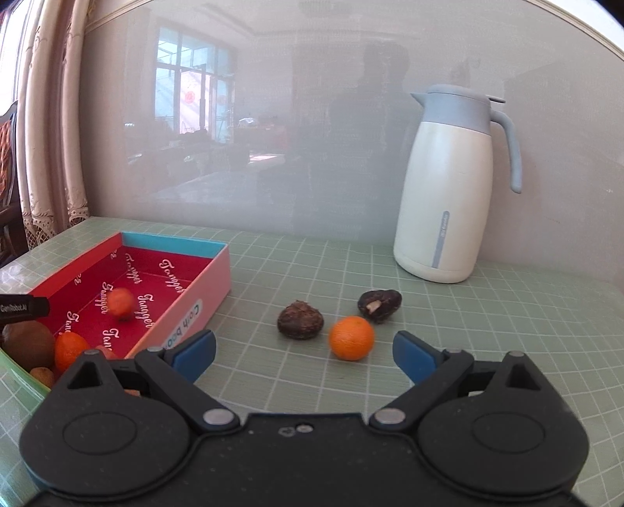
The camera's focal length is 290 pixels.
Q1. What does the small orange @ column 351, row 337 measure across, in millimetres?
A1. The small orange @ column 351, row 337: about 38 mm.

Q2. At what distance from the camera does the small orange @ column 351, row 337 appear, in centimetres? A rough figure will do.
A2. 22 cm or so.

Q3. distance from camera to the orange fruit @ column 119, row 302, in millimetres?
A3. About 243 mm from the camera.

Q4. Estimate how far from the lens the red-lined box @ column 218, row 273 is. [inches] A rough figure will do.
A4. I'd estimate 11 in.

